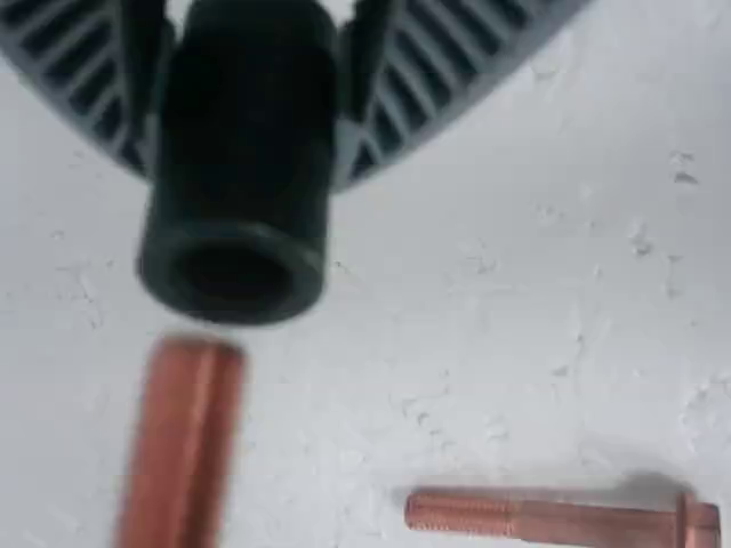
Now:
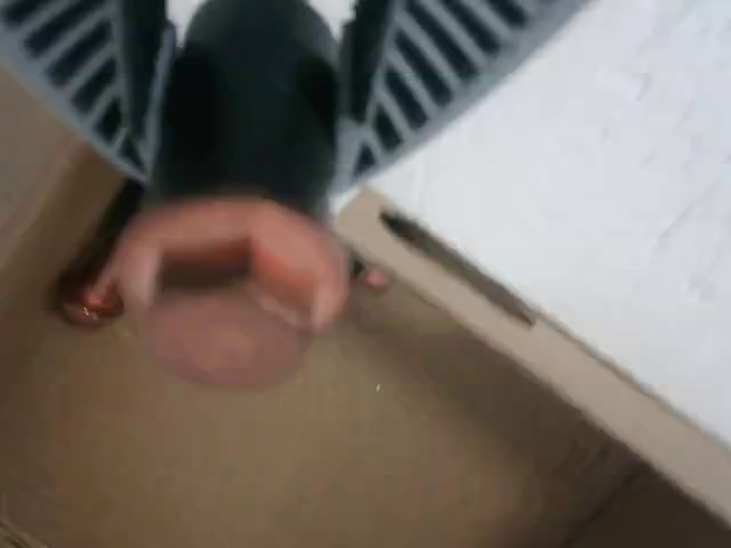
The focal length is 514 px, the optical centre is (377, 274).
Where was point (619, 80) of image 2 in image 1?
out of view
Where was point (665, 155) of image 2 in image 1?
out of view
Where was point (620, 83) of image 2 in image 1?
out of view
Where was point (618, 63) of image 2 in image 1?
out of view
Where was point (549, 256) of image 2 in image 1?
out of view
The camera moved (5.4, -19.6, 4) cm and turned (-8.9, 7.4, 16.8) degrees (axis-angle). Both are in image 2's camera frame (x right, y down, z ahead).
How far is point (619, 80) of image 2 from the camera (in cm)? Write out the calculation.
In image 1: out of view, so can't triangulate
Depth ≈ 31.5 cm
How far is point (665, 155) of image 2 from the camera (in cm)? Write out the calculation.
In image 1: out of view, so can't triangulate
Depth ≈ 31.8 cm
